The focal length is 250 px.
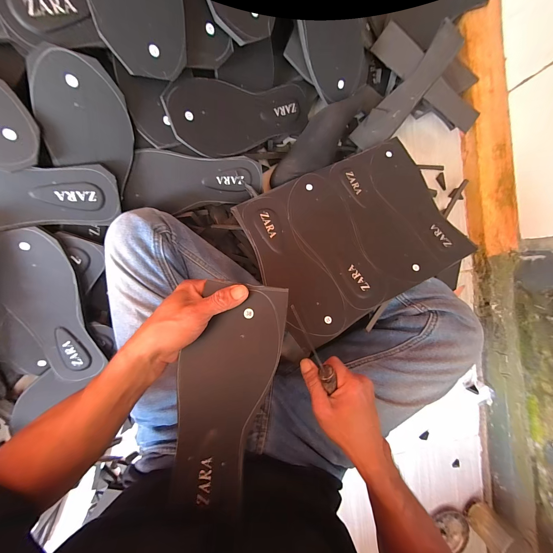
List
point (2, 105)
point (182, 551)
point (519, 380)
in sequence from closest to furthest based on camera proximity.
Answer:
point (182, 551) → point (2, 105) → point (519, 380)

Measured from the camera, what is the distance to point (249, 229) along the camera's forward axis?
402mm

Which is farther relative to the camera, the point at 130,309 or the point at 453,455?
the point at 453,455

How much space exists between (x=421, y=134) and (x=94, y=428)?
73.2cm

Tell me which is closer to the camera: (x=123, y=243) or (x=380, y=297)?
(x=123, y=243)

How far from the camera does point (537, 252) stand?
49.4 cm

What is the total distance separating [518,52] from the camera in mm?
475

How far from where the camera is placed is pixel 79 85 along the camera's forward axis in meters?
0.30

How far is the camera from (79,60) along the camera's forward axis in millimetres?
285

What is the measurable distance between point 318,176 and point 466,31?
48.4 centimetres

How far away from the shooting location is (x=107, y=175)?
0.34 metres

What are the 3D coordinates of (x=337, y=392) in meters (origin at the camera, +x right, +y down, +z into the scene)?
(0.071, 0.136, 0.292)

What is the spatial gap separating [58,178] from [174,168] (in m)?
0.15

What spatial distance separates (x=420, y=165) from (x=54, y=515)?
3.235 feet

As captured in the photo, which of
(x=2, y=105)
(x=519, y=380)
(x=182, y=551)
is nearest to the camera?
(x=182, y=551)

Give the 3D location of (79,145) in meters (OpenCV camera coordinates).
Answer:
(-0.260, -0.173, 0.327)

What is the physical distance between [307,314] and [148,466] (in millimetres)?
306

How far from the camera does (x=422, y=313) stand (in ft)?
1.26

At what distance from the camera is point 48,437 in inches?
9.04

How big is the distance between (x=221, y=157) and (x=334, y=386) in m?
0.38

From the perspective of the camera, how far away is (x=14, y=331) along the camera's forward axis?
381mm

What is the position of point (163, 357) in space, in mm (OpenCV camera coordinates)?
(-115, 83, 255)

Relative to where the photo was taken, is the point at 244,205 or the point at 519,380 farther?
the point at 519,380
